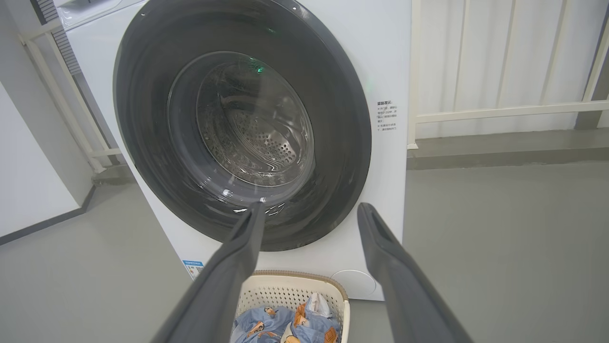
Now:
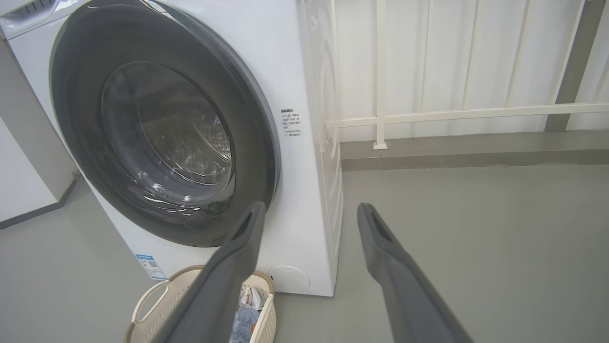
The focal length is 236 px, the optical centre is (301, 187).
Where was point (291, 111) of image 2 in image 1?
[389, 103]
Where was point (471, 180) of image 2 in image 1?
[510, 178]
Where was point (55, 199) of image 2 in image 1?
[77, 205]
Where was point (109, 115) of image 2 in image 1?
[173, 112]
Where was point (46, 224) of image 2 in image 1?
[69, 231]
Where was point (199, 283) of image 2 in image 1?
on the gripper
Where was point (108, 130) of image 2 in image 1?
[171, 129]
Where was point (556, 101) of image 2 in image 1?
[592, 98]
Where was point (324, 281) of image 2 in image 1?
hidden
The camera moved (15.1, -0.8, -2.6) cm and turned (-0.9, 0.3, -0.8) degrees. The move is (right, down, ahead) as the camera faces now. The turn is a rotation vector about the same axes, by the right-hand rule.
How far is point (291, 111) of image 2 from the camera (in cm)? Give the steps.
Match in image 1: (389, 103)
Lens distortion: small
With the camera's turn undone = (389, 103) rotated by (0.9, -0.3, 0.8) degrees = (389, 100)
Disparity in x = 389 - 291 = 98 px
Pixels from centre = 389 - 301 = 88 px
Depth = (focal length × move right - pixels from centre × move ahead) / disparity = (236 × 15.1 - 88 × (-2.6)) / 98 = (3563.6 - (-228.8)) / 98 = 3792.4 / 98 = 38.7 cm
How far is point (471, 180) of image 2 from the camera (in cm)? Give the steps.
Match in image 1: (510, 178)
Lens distortion: too large to triangulate
Depth by eye ≈ 102.0 cm
